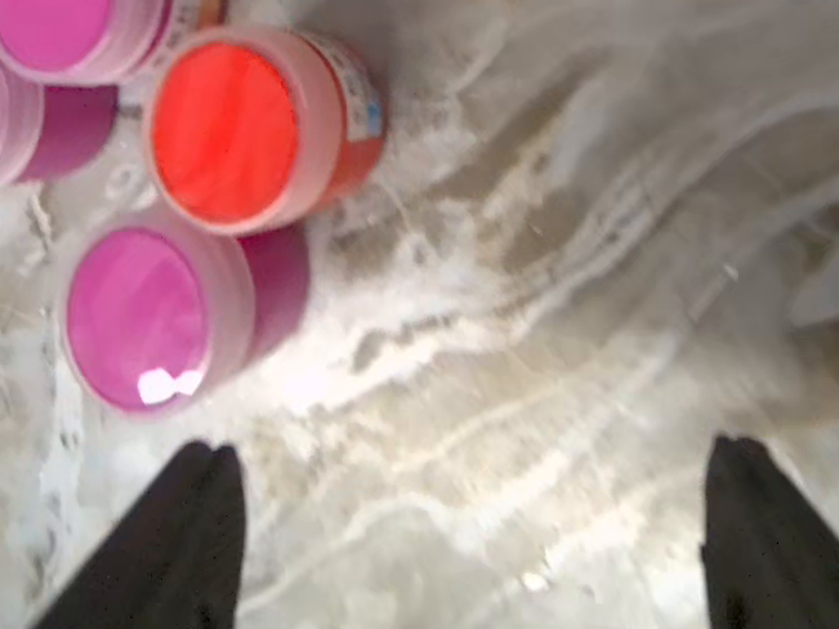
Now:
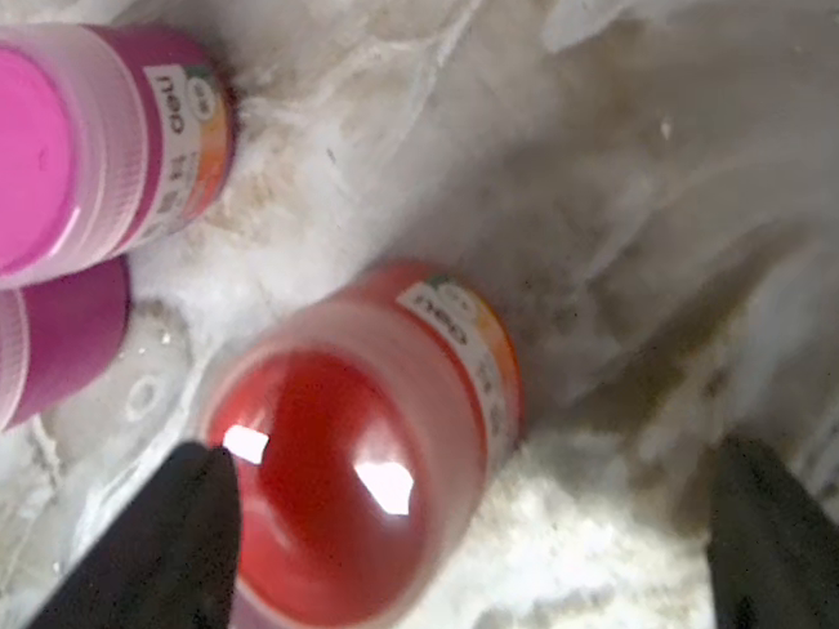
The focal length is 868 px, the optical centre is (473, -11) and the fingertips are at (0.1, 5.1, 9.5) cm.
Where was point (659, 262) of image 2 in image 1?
[507, 78]
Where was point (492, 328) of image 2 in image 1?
[388, 125]
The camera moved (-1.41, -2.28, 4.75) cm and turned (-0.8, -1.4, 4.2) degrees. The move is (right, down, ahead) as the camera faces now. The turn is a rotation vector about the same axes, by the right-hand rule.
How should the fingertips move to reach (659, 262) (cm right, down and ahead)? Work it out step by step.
Match in image 1: (507, 78)
Lens distortion: small
With the camera's turn undone = (507, 78) rotated by (0.8, 1.4, -4.2) degrees = (534, 62)
Shift in y = 62 − 262 = -200 px
Pixels from centre = 62 − (-11) = 73 px
Depth = (focal length × move down − pixels from centre × move ahead) ÷ shift = (868 × (-2.28) − 73 × 4.75) ÷ (-200) = (-1979.04 − 346.75) ÷ (-200) = -2325.79 ÷ (-200) = 11.6 cm
Right of the camera ≈ 2.5 cm
Down from the camera ≈ 3.4 cm
From the fingertips = (right, down, depth) − fingertips = (2.5, 3.4, 11.6) − (0.1, 5.1, 9.5) = (2.4, -1.7, 2.1) cm
Between the fingers? no
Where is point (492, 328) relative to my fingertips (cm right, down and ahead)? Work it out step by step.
Match in image 1: (388, 125)
Lens distortion: small
With the camera's turn undone = (388, 125) rotated by (0.8, 1.4, -4.2) degrees = (419, 117)
Shift in y = 117 − 328 = -211 px
Pixels from centre = 117 − (-11) = 128 px
Depth = (focal length × move down − pixels from centre × move ahead) ÷ shift = (868 × (-2.28) − 128 × 4.75) ÷ (-211) = (-1979.04 − 608) ÷ (-211) = -2587.04 ÷ (-211) = 12.3 cm
Right of the camera ≈ 0.3 cm
Down from the camera ≈ 4.5 cm
From the fingertips = (right, down, depth) − fingertips = (0.3, 4.5, 12.3) − (0.1, 5.1, 9.5) = (0.2, -0.6, 2.8) cm
Between the fingers? no
